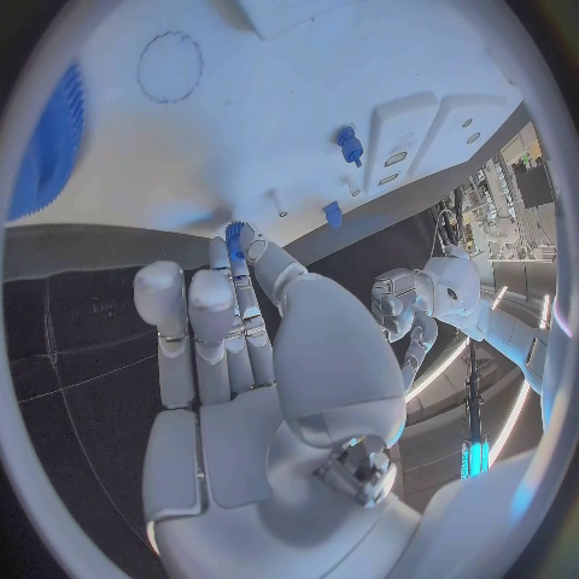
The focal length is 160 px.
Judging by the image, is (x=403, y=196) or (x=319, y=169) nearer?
(x=319, y=169)

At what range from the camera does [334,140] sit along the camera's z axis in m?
0.091

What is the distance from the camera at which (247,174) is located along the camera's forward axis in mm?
97

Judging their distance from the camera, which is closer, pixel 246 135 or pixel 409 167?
pixel 246 135

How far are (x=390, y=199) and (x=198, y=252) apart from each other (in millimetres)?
319

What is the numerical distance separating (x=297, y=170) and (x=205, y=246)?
12.0cm

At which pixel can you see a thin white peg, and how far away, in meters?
[279, 203], 0.127 meters

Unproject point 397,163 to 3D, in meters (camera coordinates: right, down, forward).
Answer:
(0.112, -0.100, 0.119)

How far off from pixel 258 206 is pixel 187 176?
0.243 ft

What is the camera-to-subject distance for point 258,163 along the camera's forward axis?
9.1 centimetres

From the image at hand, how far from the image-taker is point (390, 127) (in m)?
0.076

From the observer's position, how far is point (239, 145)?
2.87 inches

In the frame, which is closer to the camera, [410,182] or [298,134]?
[298,134]

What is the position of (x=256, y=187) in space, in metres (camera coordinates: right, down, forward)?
(-0.021, -0.062, 0.113)

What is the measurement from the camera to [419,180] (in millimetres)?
186

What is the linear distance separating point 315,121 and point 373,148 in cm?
6.1

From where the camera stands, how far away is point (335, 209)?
0.186 metres

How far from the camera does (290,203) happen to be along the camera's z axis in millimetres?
156
